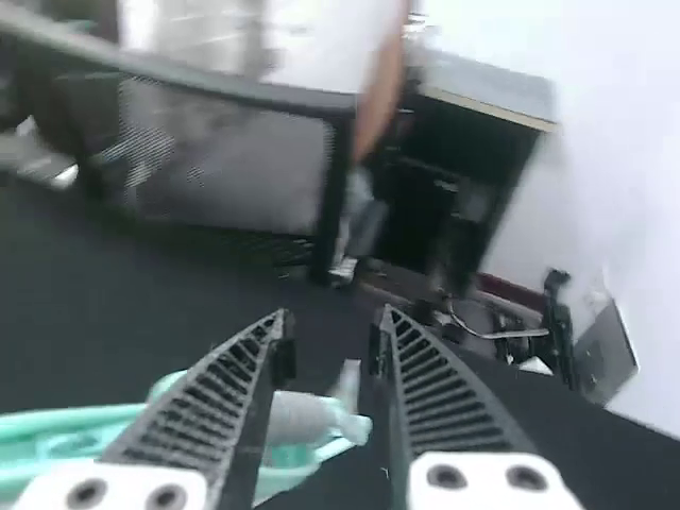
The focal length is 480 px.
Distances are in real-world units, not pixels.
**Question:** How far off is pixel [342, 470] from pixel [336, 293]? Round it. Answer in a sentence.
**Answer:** From pixel [336, 293] to pixel [342, 470] it is 19 cm.

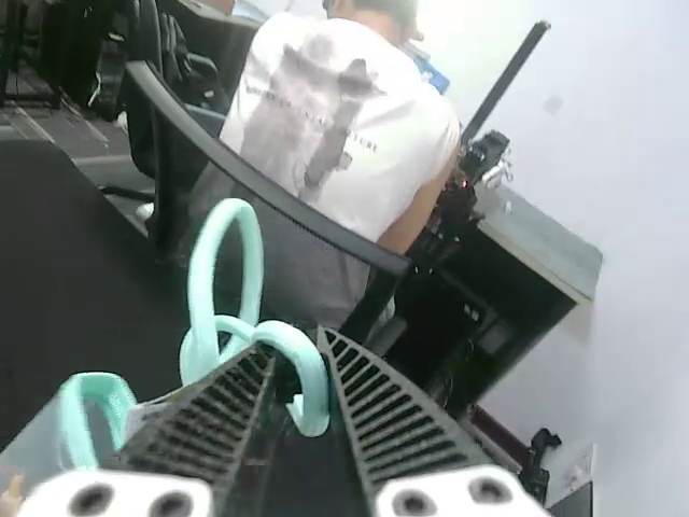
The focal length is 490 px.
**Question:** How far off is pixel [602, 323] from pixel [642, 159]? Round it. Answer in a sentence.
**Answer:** From pixel [642, 159] to pixel [602, 323] it is 48 cm.

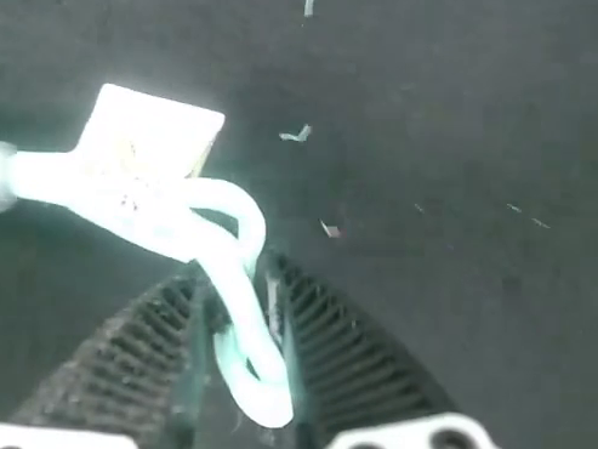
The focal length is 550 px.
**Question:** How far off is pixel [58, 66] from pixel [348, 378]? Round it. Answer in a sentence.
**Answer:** From pixel [348, 378] to pixel [58, 66] it is 11 cm.

